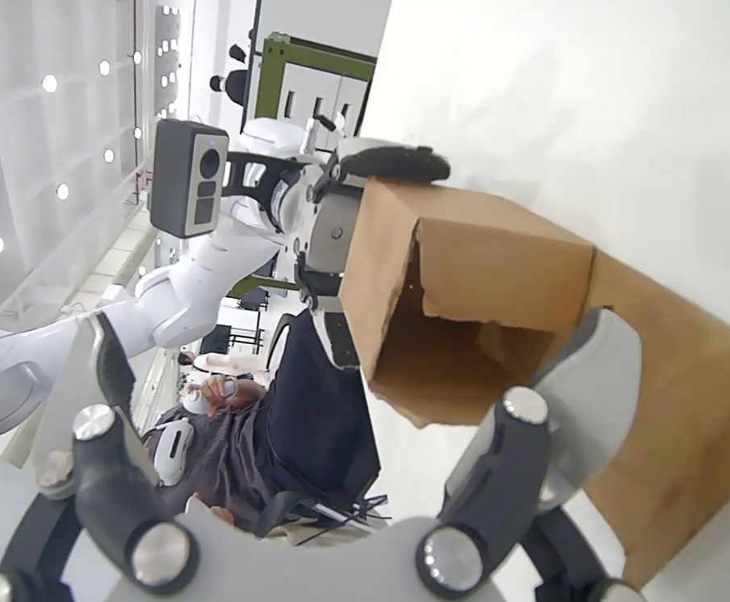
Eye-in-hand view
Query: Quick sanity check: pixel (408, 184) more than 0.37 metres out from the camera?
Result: no
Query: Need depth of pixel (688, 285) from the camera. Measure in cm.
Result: 12.5 centimetres
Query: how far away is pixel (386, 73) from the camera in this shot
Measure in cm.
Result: 47.5 centimetres
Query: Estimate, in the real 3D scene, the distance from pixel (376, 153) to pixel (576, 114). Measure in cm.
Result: 9.3 centimetres
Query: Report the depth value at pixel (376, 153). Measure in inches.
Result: 7.7 inches
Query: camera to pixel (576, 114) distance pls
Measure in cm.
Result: 17.7 centimetres
